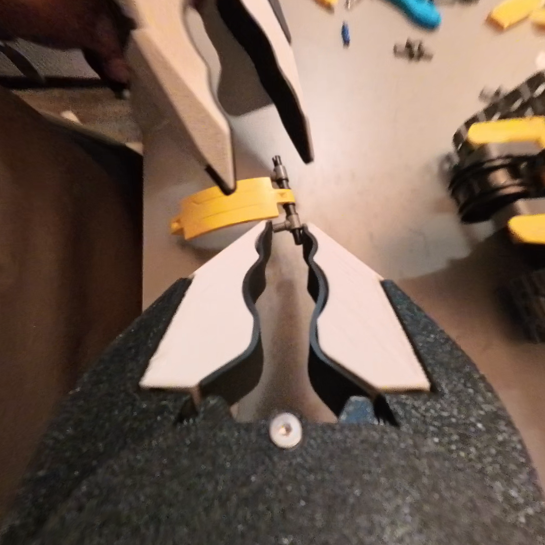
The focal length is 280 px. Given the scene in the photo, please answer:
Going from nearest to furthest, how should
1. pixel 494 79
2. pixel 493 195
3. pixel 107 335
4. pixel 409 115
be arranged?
pixel 493 195, pixel 107 335, pixel 409 115, pixel 494 79

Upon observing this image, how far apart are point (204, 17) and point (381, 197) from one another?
0.508 ft

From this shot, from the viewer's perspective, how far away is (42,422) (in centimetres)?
13.8

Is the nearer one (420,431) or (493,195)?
(420,431)

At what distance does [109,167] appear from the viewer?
0.19m

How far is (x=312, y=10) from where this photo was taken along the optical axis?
24.4cm

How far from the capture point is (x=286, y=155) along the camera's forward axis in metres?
0.20

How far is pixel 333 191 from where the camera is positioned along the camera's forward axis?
0.627 ft

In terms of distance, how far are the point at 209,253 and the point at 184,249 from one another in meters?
0.01

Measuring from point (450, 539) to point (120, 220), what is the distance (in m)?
0.20

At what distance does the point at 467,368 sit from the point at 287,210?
111 millimetres

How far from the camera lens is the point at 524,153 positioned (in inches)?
4.76

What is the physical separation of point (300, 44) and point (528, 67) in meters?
0.24

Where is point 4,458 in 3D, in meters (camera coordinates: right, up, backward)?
(-0.108, -0.074, -0.128)

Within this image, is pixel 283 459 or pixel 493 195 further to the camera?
pixel 493 195

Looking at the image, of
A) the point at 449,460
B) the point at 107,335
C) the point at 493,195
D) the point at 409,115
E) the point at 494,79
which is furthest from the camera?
the point at 494,79

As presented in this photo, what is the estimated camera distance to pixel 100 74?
0.17 m

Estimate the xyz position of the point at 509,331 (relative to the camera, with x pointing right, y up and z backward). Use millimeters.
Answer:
(153, -37, -173)

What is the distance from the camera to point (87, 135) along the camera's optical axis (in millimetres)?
201

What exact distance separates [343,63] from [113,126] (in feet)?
3.41

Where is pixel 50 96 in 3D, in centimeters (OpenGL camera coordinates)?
(-74.8, 60.4, -96.1)

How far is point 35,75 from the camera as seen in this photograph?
0.24 meters

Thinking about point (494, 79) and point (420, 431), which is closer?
point (420, 431)
